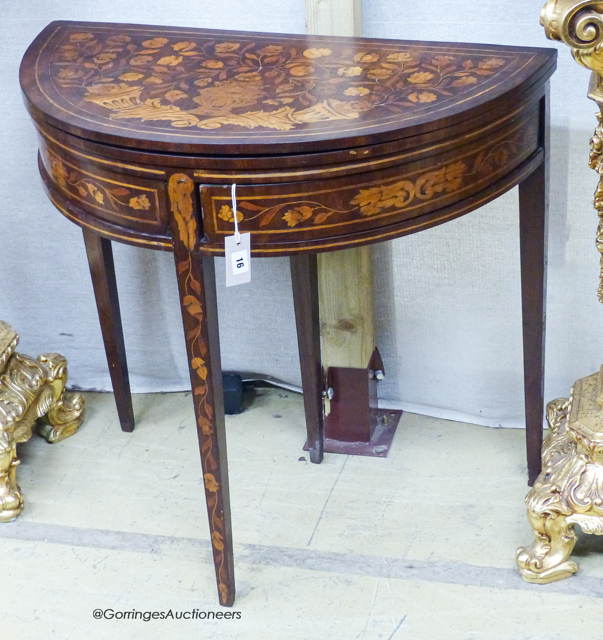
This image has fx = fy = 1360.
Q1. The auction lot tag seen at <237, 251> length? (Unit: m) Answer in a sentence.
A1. The span of the auction lot tag seen at <237, 251> along its longest direction is 0.13 metres.

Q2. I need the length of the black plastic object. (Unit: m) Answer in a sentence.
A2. End to end, the black plastic object spans about 0.08 metres.

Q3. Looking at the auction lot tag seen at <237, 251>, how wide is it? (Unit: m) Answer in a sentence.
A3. The true width of the auction lot tag seen at <237, 251> is 0.03 metres.

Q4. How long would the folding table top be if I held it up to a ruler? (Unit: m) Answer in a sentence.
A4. From one end to the other, the folding table top is roughly 0.75 metres.

